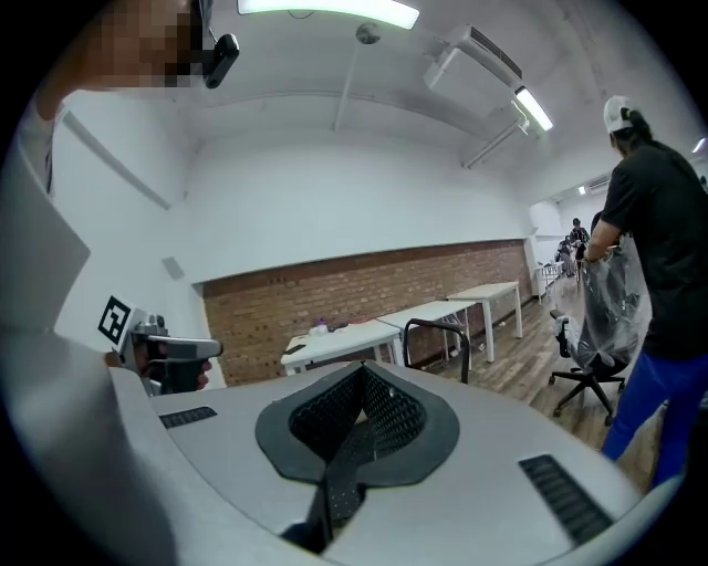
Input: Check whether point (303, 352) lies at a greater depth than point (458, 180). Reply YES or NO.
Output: NO.
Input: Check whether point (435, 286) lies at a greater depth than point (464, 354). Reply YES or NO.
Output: YES.
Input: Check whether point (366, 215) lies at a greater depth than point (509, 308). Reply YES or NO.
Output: NO.
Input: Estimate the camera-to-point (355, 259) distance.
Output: Close to 1.70 metres.
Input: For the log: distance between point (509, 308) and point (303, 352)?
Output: Looks like 3.34 metres.
